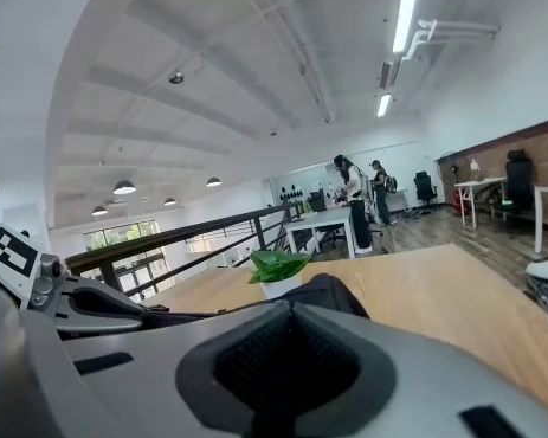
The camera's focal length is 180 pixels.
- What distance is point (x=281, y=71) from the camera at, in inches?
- Approximately 120 in
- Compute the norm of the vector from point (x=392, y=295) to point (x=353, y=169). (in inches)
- Approximately 98 in
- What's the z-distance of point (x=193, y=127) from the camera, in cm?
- Approximately 458 cm
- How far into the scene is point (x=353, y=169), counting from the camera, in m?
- Approximately 2.48 m
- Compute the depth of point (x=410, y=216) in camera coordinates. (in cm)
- Approximately 395 cm
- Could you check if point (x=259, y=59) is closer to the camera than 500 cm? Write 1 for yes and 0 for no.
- 1
